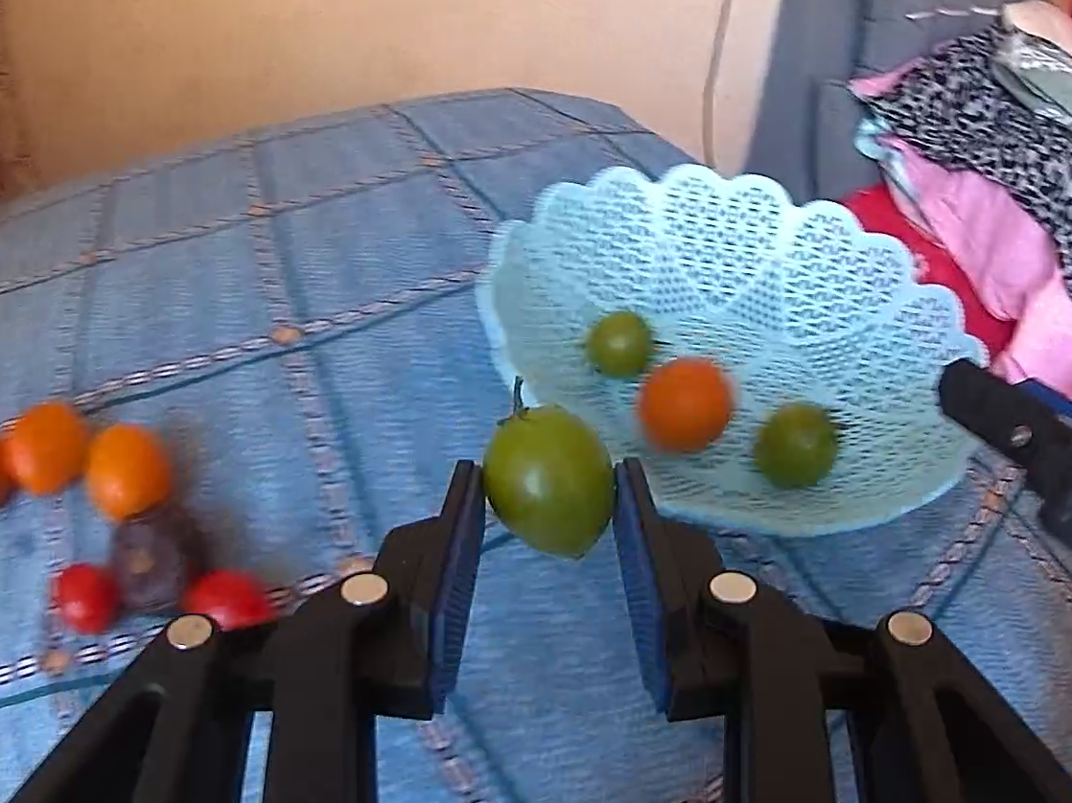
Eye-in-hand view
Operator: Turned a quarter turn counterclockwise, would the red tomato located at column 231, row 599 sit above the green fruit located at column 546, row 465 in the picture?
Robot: no
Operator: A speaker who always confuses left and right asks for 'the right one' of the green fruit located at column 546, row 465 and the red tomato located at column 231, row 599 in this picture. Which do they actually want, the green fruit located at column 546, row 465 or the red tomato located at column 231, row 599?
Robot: the red tomato
